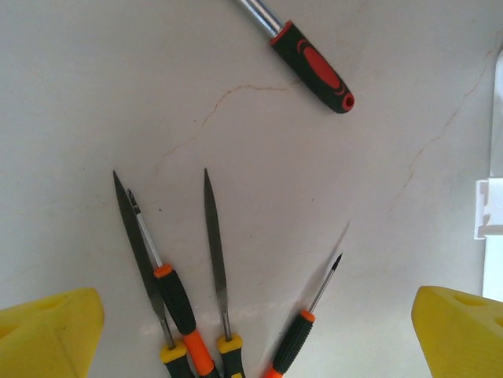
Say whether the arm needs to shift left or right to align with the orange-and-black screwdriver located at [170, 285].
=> left
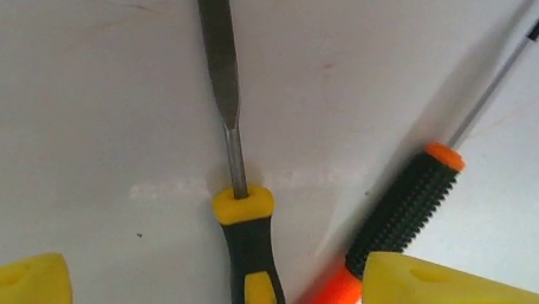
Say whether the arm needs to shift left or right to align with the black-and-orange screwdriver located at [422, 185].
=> right
